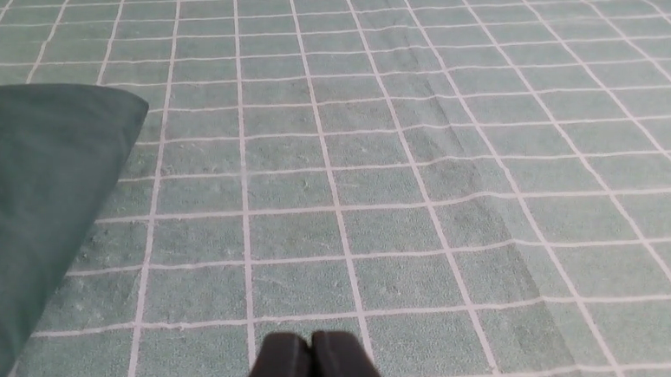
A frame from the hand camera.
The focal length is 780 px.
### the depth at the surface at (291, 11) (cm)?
That's 64.6 centimeters.

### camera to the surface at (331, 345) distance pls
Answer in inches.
It's 4.3 inches away.

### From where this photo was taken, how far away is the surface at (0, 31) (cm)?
It's roughly 60.6 centimeters from the lens.

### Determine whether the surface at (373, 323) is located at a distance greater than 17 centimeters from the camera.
Yep

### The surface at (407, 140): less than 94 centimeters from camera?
Yep

